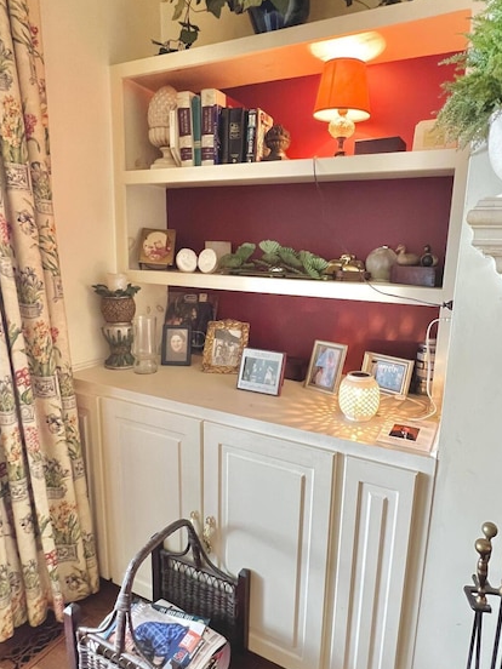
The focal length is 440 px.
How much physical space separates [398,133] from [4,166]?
1.24 metres

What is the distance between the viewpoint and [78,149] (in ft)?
5.38

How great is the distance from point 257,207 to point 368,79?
1.92 feet

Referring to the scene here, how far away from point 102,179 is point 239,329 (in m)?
0.78

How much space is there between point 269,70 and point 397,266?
2.72ft

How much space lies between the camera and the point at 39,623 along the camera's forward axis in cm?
156

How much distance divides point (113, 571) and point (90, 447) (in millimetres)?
503

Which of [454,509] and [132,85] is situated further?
[132,85]

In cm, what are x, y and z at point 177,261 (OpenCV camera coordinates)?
(-28, -29, 174)

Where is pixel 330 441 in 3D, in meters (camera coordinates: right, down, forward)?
(0.22, 0.29, 1.16)

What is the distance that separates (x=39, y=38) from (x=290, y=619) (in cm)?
193

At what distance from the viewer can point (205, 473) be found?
1412mm

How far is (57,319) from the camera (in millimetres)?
1519

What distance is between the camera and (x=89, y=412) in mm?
1620

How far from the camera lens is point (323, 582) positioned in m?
1.23

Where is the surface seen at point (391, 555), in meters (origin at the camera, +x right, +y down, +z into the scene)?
(0.37, 0.58, 1.12)

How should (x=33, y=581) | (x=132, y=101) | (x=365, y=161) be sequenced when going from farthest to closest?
(x=132, y=101) → (x=33, y=581) → (x=365, y=161)

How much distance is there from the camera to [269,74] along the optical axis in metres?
1.57

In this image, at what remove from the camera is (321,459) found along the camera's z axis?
1.18 meters

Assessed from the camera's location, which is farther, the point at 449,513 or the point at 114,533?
the point at 114,533

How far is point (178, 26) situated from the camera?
1.88 meters

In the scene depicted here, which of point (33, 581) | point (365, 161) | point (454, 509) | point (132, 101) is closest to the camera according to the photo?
point (454, 509)

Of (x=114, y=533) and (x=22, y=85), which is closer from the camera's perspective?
(x=22, y=85)
